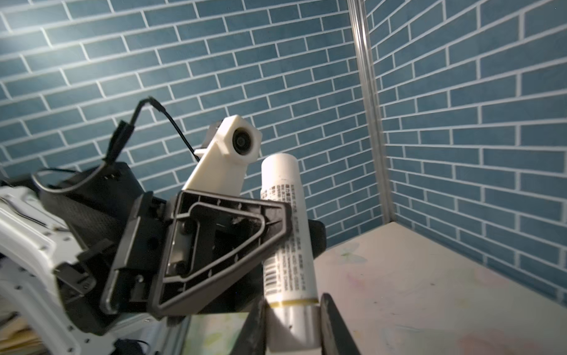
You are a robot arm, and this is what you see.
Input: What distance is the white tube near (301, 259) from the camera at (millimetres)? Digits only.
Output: 96
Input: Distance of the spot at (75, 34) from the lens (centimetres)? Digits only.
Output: 53.1
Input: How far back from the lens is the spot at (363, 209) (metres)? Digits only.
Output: 0.771
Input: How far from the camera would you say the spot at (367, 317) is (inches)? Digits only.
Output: 16.9
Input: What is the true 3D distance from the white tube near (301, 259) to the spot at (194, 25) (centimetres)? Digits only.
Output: 67.7
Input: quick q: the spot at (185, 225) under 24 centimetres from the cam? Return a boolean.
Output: True
